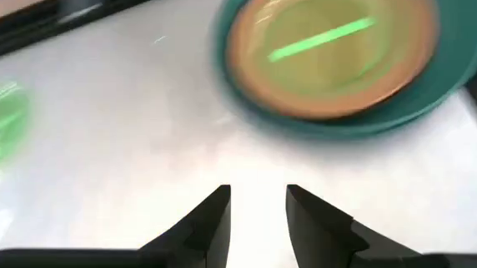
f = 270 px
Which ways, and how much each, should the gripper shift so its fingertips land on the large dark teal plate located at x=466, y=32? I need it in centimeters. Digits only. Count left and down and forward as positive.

-18.9, -7.1, 15.2

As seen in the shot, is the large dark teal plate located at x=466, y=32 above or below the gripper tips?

above

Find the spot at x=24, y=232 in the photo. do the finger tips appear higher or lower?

higher

